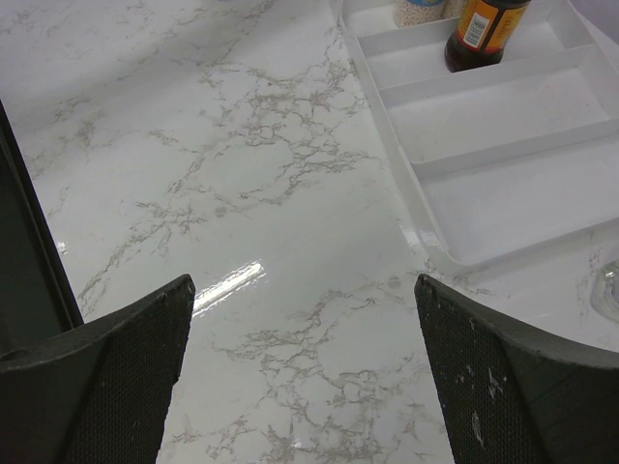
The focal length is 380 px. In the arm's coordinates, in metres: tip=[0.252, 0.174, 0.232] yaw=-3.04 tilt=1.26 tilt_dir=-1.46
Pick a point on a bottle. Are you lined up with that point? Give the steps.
Bottle: pixel (488, 21)
Where the gripper would land if it went straight down: (307, 345)
Offset right in the image ≈ 0.186 m
Offset up in the image ≈ 0.305 m
Image right, in the arm's axes = (cos(yaw), sin(yaw)) = (cos(-3.04), sin(-3.04)) = (-0.995, -0.101)
Image up, in the arm's axes = (-sin(yaw), cos(yaw)) = (0.101, -0.995)
Move = offset right · image right + offset up · image up = 0.186 · (-0.995, -0.101) + 0.305 · (0.101, -0.995) = (-0.154, -0.322) m
New position = tip + move = (0.252, 0.174) + (-0.154, -0.322) = (0.098, -0.148) m
Distance to move = √((-0.154)² + (-0.322)²) = 0.357 m
Lined up (within 0.02 m)? 0.357 ≥ 0.02, so no
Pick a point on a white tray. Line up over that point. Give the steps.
White tray: pixel (504, 150)
Where the gripper would land if it went straight down: (307, 345)
Offset right in the image ≈ 0.207 m
Offset up in the image ≈ 0.192 m
Image right, in the arm's axes = (cos(yaw), sin(yaw)) = (cos(-3.04), sin(-3.04)) = (-0.995, -0.101)
Image up, in the arm's axes = (-sin(yaw), cos(yaw)) = (0.101, -0.995)
Move = offset right · image right + offset up · image up = 0.207 · (-0.995, -0.101) + 0.192 · (0.101, -0.995) = (-0.187, -0.212) m
New position = tip + move = (0.252, 0.174) + (-0.187, -0.212) = (0.065, -0.038) m
Distance to move = √((-0.187)² + (-0.212)²) = 0.283 m
Lined up before the move (within 0.02 m)? 0.283 ≥ 0.02, so no
